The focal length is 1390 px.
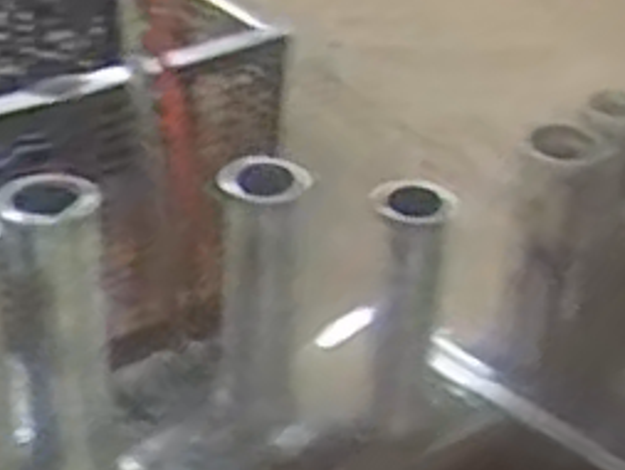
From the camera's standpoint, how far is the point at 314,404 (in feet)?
3.118

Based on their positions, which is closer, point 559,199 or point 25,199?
point 25,199

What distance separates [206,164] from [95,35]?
0.349 m

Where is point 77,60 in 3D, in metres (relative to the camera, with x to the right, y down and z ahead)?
(-0.415, -0.308, 2.454)

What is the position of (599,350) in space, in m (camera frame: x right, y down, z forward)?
(0.215, 0.086, 1.046)

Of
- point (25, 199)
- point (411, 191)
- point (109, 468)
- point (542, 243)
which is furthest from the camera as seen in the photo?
point (542, 243)

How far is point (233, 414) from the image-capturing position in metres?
0.953

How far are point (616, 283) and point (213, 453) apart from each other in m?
0.310

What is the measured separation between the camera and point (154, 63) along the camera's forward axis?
7.387 ft

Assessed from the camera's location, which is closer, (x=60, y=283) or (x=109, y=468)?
(x=60, y=283)

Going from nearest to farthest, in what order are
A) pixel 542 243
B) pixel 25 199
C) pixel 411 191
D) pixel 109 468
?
pixel 25 199 < pixel 109 468 < pixel 411 191 < pixel 542 243

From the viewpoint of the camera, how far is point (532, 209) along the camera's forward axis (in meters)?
1.009

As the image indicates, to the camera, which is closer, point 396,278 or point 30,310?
point 30,310

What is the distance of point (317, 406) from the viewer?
0.950m

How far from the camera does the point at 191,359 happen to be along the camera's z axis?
0.988 metres

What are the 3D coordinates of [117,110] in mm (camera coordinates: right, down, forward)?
(-265, -169, 1883)

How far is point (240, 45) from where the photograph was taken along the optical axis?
2.063 metres

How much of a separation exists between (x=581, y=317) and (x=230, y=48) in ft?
3.753

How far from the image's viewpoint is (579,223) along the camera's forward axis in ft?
3.235

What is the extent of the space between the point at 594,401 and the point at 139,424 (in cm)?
35.7

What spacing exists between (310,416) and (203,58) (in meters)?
1.237

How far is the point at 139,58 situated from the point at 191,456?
1.449m

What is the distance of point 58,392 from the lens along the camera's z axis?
2.563 ft
